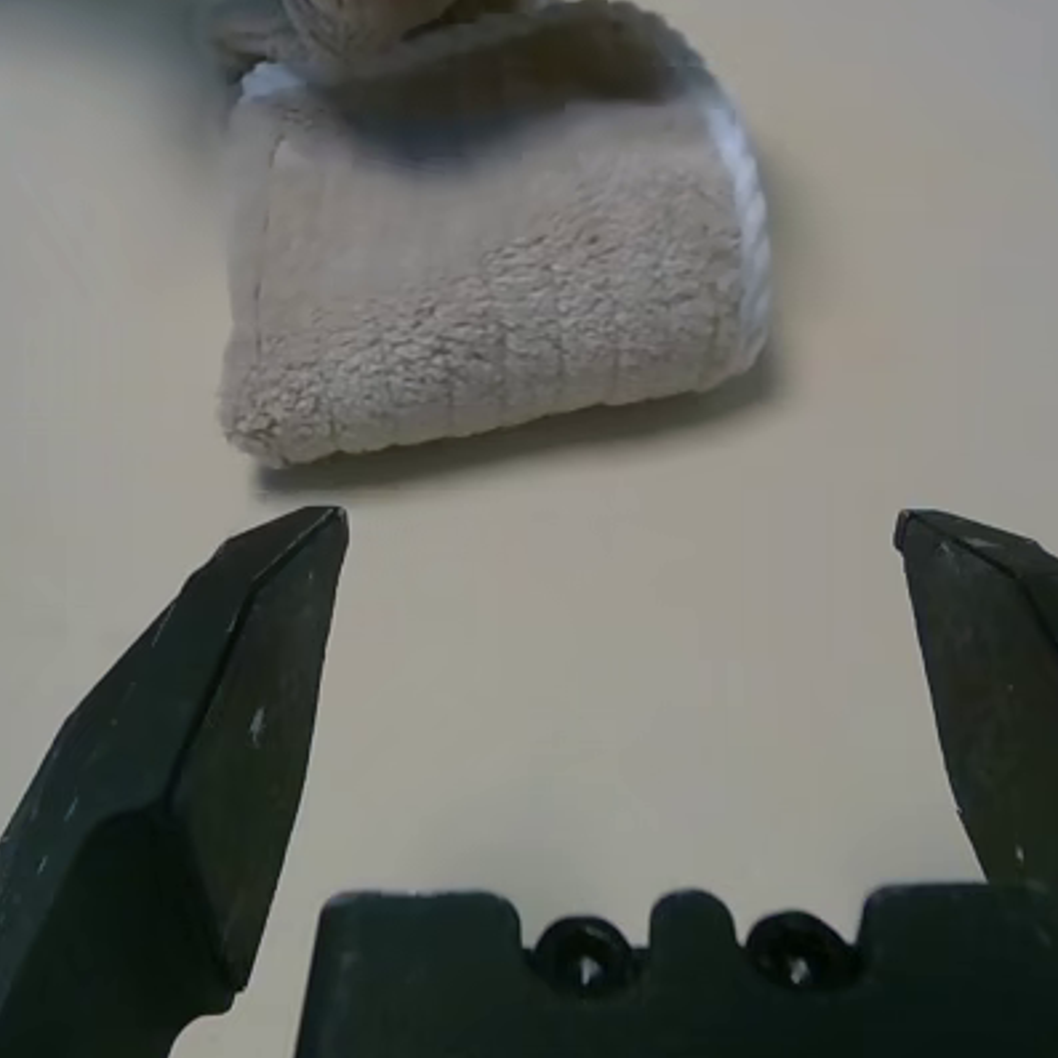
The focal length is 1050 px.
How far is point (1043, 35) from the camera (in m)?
0.412
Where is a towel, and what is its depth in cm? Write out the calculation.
Location: (502, 230)
Edge pixels: (234, 273), (754, 172)
Apparent size = √((754 − 234)² + (273 − 172)²) = 530 px
Real size ≈ 13.0 cm
Depth = focal length × real size ÷ apparent size = 1050 × 13.0 ÷ 530 = 25.8 cm
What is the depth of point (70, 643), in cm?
21.2
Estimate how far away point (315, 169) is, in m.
0.273
